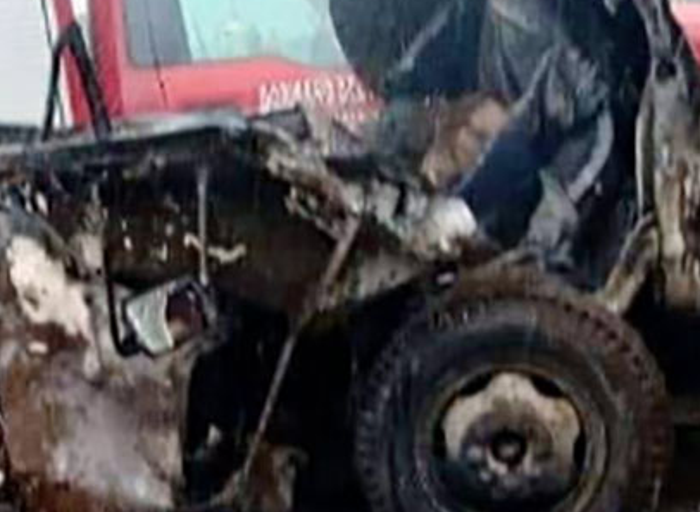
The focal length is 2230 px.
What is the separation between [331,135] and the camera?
591 centimetres

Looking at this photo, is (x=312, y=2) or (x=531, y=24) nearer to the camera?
(x=531, y=24)

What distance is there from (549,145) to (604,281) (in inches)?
24.5

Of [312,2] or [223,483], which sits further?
[312,2]

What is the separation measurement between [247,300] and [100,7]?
11.5 ft

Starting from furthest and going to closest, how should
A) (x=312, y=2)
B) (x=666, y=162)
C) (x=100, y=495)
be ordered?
(x=312, y=2) → (x=666, y=162) → (x=100, y=495)

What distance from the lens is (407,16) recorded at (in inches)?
281

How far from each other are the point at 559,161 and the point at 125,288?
155 centimetres

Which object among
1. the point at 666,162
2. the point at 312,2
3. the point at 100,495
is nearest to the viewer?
the point at 100,495

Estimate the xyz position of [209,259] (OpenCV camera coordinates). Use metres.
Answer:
(-0.34, 0.01, 5.48)

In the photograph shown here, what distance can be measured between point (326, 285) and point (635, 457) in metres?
0.88

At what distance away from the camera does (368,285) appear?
18.1 feet

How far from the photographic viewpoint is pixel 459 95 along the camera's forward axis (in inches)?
270

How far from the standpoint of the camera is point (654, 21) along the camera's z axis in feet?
19.9

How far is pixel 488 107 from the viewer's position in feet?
21.9

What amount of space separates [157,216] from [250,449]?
2.00ft

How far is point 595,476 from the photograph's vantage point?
557 centimetres

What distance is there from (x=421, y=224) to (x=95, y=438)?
3.45 ft

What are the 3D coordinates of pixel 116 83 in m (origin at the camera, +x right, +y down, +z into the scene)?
(-0.90, -0.67, 8.63)

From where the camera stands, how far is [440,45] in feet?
22.8

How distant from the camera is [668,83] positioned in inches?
236

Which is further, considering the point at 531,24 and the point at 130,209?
the point at 531,24

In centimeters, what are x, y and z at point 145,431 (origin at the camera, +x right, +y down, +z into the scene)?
(-47, 40, 512)
